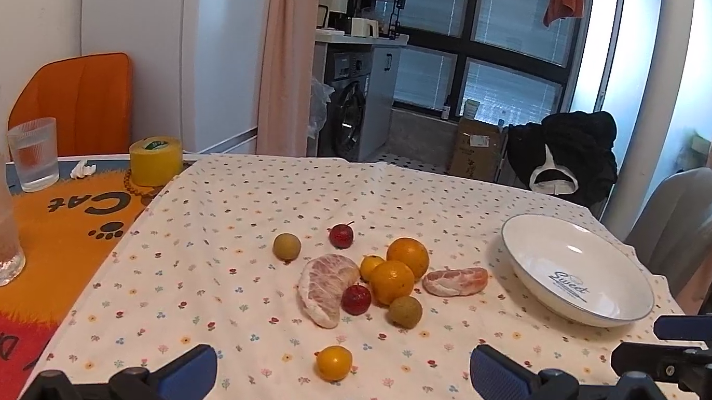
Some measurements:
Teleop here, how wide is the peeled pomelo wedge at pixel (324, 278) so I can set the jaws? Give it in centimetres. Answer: 3.8cm
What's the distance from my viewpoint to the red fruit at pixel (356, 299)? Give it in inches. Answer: 12.7in
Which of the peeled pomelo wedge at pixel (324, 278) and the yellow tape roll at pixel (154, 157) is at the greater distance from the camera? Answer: the yellow tape roll
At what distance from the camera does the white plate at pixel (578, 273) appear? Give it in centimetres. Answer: 42.1cm
